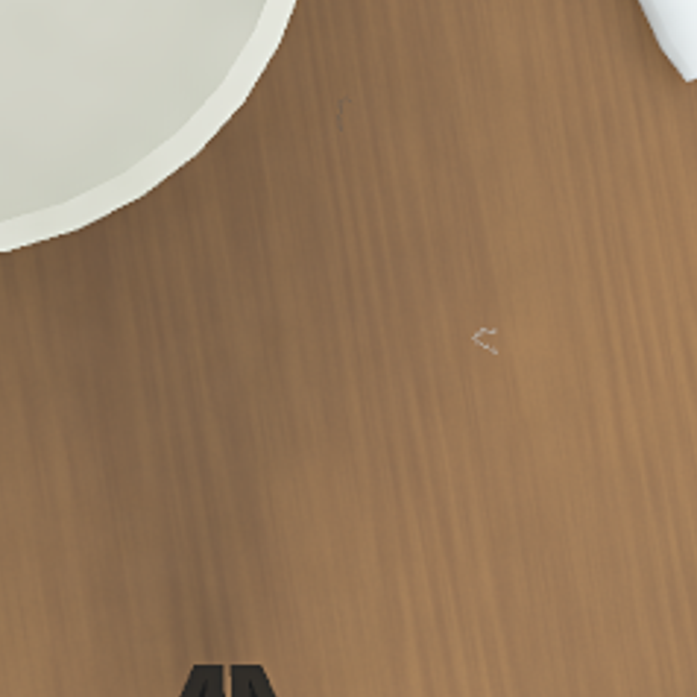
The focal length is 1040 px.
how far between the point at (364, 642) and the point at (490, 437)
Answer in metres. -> 0.034 m
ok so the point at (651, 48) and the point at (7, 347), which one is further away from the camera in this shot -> The point at (651, 48)
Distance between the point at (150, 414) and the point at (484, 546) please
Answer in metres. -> 0.051 m
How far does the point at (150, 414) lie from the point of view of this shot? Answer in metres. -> 0.136 m
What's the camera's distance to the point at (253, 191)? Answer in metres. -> 0.142 m
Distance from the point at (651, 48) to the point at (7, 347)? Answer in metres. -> 0.104 m
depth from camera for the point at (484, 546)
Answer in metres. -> 0.151 m
